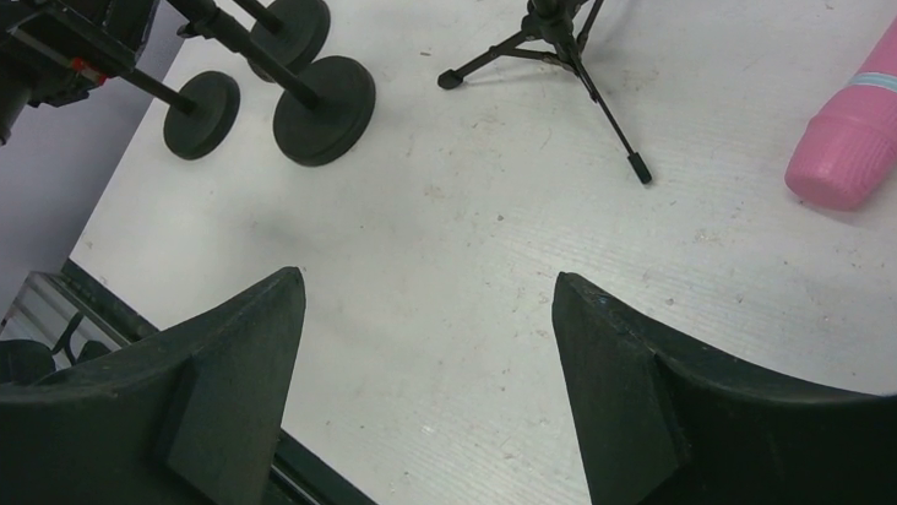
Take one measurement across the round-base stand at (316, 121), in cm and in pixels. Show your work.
True size ~ 11.1 cm
Endpoints: (288, 157), (361, 66)
Size in the image = sqrt((361 - 288)**2 + (157 - 66)**2) = 117 px
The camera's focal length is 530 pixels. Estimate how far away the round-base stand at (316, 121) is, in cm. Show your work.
Depth = focal length * true size / size in the image = 530 * 11.1 / 117 = 50.3 cm
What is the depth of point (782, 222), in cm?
31.4
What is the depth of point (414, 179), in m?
0.45
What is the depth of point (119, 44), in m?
0.30
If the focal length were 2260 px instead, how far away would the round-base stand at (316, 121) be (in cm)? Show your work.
Depth = focal length * true size / size in the image = 2260 * 11.1 / 117 = 214.4 cm
